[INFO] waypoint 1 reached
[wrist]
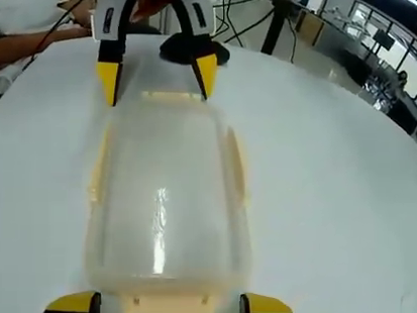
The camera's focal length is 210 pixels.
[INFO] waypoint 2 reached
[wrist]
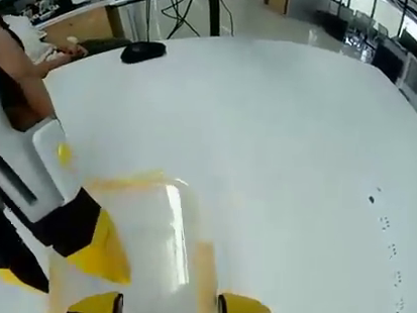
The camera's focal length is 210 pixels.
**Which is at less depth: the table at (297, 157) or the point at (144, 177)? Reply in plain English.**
I'd say the point at (144, 177).

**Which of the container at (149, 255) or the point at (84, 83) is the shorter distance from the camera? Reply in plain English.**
The container at (149, 255) is closer.

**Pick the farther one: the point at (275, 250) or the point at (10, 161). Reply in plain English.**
That's the point at (275, 250).

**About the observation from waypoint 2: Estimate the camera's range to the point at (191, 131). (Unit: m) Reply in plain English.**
0.293m, roughly.

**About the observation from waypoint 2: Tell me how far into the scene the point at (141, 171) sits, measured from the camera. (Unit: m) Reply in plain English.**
Roughly 0.248m.

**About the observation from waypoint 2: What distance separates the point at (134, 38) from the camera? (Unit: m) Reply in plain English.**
Estimated at 1.615m.

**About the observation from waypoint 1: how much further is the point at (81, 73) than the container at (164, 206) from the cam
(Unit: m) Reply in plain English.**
Around 0.085m deeper.

